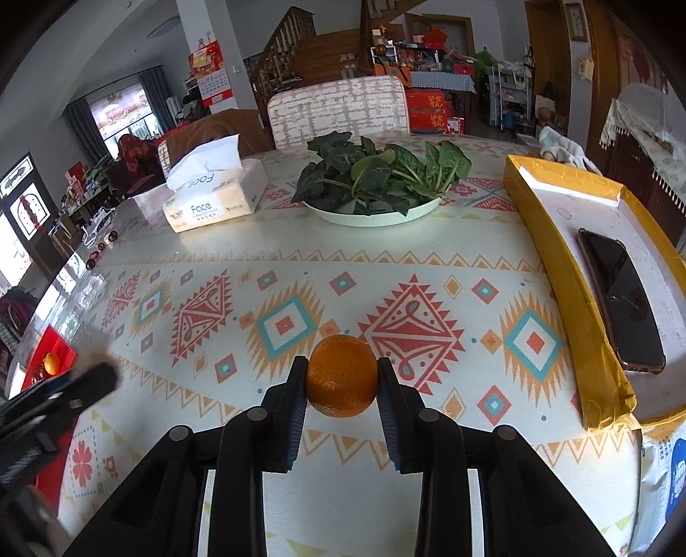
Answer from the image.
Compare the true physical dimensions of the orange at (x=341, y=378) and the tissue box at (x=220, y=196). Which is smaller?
the orange

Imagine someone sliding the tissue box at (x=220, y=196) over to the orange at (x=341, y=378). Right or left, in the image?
right

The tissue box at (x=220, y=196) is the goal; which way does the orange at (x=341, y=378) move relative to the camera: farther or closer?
farther

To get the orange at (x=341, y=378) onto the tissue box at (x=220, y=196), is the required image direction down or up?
up

